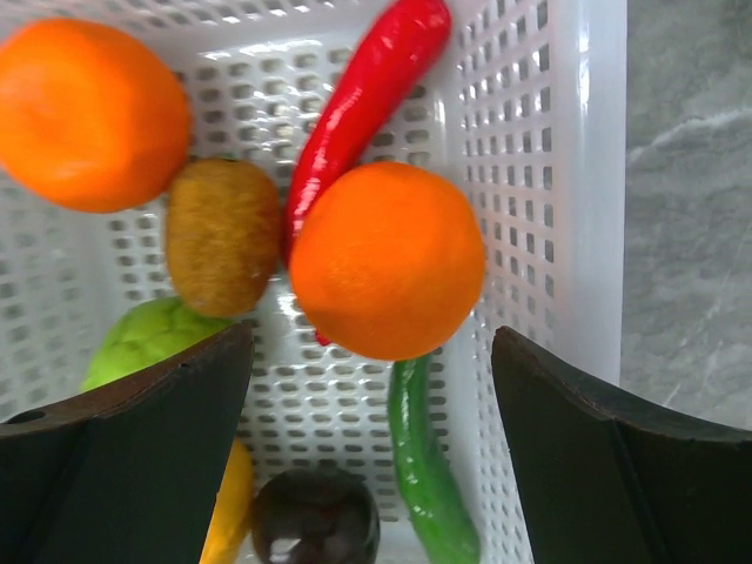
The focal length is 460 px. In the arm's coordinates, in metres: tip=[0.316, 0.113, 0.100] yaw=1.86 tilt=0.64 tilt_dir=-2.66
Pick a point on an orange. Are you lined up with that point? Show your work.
Orange: at (388, 267)
Spot straight below the gripper: (374, 325)
Offset right in the picture ~ 0.005 m
Offset up in the picture ~ 0.020 m
Picture right, in the arm's axes = (cos(yaw), sin(yaw)) = (cos(1.86), sin(1.86)) = (-0.285, 0.958)
Picture up, in the arm's axes = (-sin(yaw), cos(yaw)) = (-0.958, -0.285)
Move = offset right * picture right + offset up * picture up = 0.005 * (-0.285, 0.958) + 0.020 * (-0.958, -0.285) = (-0.021, -0.001) m
Target = tip + move = (0.316, 0.113) + (-0.021, -0.001) = (0.295, 0.112) m
Distance to move = sqrt((-0.021)**2 + (-0.001)**2) = 0.021 m
Lined up (within 0.02 m)? 0.021 >= 0.02, so no
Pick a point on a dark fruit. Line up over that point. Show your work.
Dark fruit: at (314, 516)
Spot straight below the gripper: (374, 325)
Offset right in the picture ~ -0.033 m
Offset up in the picture ~ -0.105 m
Picture right, in the arm's axes = (cos(yaw), sin(yaw)) = (cos(1.86), sin(1.86)) = (-0.285, 0.958)
Picture up, in the arm's axes = (-sin(yaw), cos(yaw)) = (-0.958, -0.285)
Move = offset right * picture right + offset up * picture up = -0.033 * (-0.285, 0.958) + (-0.105) * (-0.958, -0.285) = (0.110, -0.002) m
Target = tip + move = (0.316, 0.113) + (0.110, -0.002) = (0.426, 0.111) m
Distance to move = sqrt(0.110**2 + (-0.002)**2) = 0.110 m
Lined up before moving (within 0.02 m)? 0.110 >= 0.02, so no
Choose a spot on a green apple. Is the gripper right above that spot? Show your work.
Green apple: at (160, 328)
Spot straight below the gripper: (374, 325)
Offset right in the picture ~ -0.097 m
Offset up in the picture ~ -0.014 m
Picture right, in the arm's axes = (cos(yaw), sin(yaw)) = (cos(1.86), sin(1.86)) = (-0.285, 0.958)
Picture up, in the arm's axes = (-sin(yaw), cos(yaw)) = (-0.958, -0.285)
Move = offset right * picture right + offset up * picture up = -0.097 * (-0.285, 0.958) + (-0.014) * (-0.958, -0.285) = (0.041, -0.089) m
Target = tip + move = (0.316, 0.113) + (0.041, -0.089) = (0.357, 0.024) m
Distance to move = sqrt(0.041**2 + (-0.089)**2) = 0.098 m
Lined up (within 0.02 m)? 0.098 >= 0.02, so no
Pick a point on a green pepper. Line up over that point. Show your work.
Green pepper: at (442, 523)
Spot straight below the gripper: (374, 325)
Offset right in the picture ~ 0.026 m
Offset up in the picture ~ -0.114 m
Picture right, in the arm's axes = (cos(yaw), sin(yaw)) = (cos(1.86), sin(1.86)) = (-0.285, 0.958)
Picture up, in the arm's axes = (-sin(yaw), cos(yaw)) = (-0.958, -0.285)
Move = offset right * picture right + offset up * picture up = 0.026 * (-0.285, 0.958) + (-0.114) * (-0.958, -0.285) = (0.102, 0.057) m
Target = tip + move = (0.316, 0.113) + (0.102, 0.057) = (0.418, 0.170) m
Distance to move = sqrt(0.102**2 + 0.057**2) = 0.117 m
Lined up before moving (within 0.02 m)? 0.117 >= 0.02, so no
